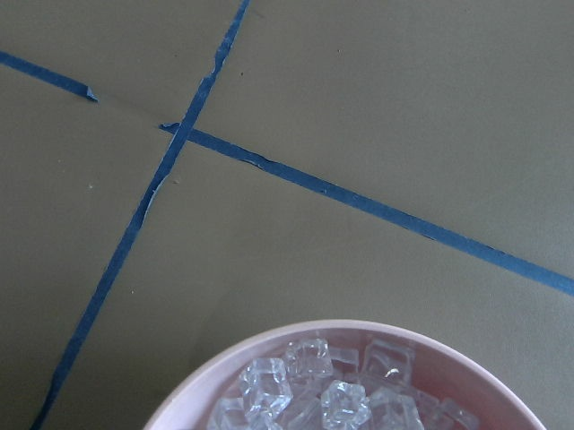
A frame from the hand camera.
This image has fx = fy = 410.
[request] Find the depth of the surface at [517, 189]. Use a full sentence.
[reply] The distance from the camera to the surface at [517, 189] is 11.2 inches.
[request] What is the depth value of the surface at [399, 194]? Use a full sentence.
[reply] Looking through the camera, the surface at [399, 194] is about 11.4 inches away.
[request] From where this photo was taken, how far away is the surface at [385, 222]? Use a full sentence.
[reply] Measured from the camera, the surface at [385, 222] is 11.3 inches away.
[request] What's the camera's distance to the surface at [385, 60]? Use a full sentence.
[reply] The camera is separated from the surface at [385, 60] by 12.1 inches.
[request] Not the pixel distance, the real one: how far is the surface at [517, 189] from the surface at [353, 210]? Use a full sentence.
[reply] The distance of the surface at [517, 189] from the surface at [353, 210] is about 4.4 inches.
[request] How far off is the surface at [447, 371] from whoever took this picture? Use a full sentence.
[reply] The camera is separated from the surface at [447, 371] by 7.7 inches.
[request] Can you tell how far the surface at [192, 200] is from the camera? Use a full sentence.
[reply] The estimated depth of the surface at [192, 200] from the camera is 11.8 inches.
[request] What's the depth to the surface at [353, 210]? Use a full sentence.
[reply] The surface at [353, 210] lies at roughly 11.4 inches from the camera.
